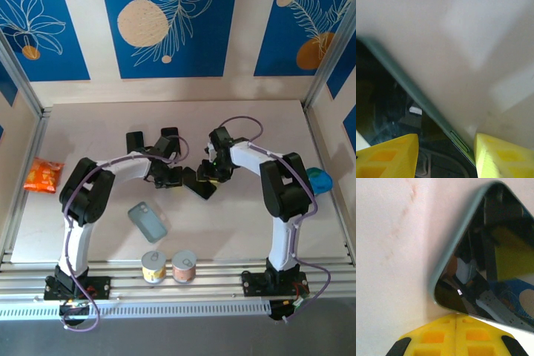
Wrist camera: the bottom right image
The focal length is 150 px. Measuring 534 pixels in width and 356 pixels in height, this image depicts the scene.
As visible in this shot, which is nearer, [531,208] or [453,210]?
[453,210]

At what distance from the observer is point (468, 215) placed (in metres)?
0.074

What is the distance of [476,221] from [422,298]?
0.164 feet

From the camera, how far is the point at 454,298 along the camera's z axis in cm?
7.9

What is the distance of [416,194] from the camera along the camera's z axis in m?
0.066

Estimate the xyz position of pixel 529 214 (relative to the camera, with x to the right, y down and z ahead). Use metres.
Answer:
(0.054, -0.033, 0.089)

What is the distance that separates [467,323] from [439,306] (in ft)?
0.063

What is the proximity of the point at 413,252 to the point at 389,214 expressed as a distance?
2.0 centimetres

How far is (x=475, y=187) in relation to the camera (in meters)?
0.077

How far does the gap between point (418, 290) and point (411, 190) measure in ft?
0.158

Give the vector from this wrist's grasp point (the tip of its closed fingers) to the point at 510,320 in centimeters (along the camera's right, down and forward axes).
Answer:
(4.1, 0.5, 1.1)

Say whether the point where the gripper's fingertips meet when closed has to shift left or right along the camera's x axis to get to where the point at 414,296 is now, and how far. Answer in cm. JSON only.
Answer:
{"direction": "left", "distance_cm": 2.4}

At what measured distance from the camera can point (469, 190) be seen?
7.6 centimetres

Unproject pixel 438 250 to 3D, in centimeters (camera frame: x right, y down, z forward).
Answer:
(-0.3, -0.9, 7.7)

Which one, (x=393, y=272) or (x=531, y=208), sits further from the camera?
(x=531, y=208)

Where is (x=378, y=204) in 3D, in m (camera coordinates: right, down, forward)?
(-0.028, -0.026, 0.062)

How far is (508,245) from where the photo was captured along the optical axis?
86 mm

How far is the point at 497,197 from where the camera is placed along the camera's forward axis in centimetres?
7.6

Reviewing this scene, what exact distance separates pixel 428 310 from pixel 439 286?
1.9 cm

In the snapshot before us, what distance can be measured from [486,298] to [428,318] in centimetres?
3.6

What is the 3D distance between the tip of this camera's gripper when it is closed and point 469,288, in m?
0.026

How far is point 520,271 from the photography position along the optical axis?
96 mm

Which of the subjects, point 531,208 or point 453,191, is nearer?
point 453,191

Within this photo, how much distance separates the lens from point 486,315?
9.3cm
